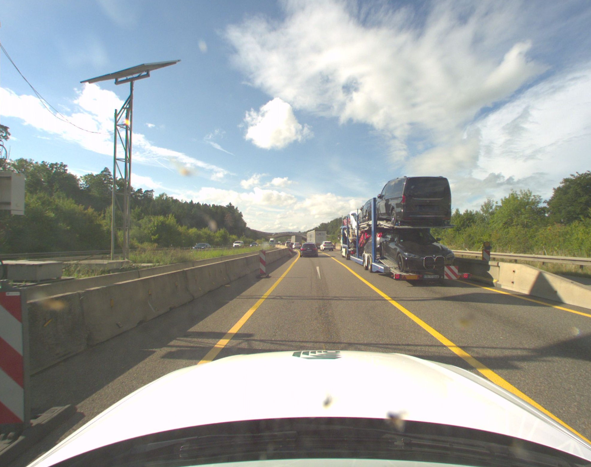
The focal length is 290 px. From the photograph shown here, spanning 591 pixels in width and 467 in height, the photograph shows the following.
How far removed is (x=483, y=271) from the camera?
9983 millimetres

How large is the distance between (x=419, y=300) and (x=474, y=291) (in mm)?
2475

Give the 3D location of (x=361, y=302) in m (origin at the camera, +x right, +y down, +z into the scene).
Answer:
(1.64, 1.69, 7.09)

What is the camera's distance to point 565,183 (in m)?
70.2

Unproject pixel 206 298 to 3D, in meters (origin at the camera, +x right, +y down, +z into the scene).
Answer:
(-2.41, 1.77, 8.04)

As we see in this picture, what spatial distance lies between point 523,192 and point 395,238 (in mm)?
47121

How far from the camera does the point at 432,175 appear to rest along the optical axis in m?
9.79

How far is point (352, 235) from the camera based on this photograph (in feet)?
71.7

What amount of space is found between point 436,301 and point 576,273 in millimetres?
9305

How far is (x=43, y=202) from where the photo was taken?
33.0m

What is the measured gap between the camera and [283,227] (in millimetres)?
13153

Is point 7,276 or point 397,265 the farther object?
point 397,265

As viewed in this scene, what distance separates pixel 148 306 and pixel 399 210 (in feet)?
27.4

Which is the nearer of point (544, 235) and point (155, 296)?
point (155, 296)

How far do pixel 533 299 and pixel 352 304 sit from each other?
463cm

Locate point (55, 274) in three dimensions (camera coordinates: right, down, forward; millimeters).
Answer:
(-4815, 816, 6164)

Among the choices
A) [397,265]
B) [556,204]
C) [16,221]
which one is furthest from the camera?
[556,204]

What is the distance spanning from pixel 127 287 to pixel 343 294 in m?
5.29

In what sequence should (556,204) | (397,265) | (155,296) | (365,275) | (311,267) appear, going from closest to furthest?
(155,296) → (397,265) → (365,275) → (311,267) → (556,204)

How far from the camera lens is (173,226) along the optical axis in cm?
5442

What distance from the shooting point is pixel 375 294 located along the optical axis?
809 cm

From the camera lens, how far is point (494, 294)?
25.5ft
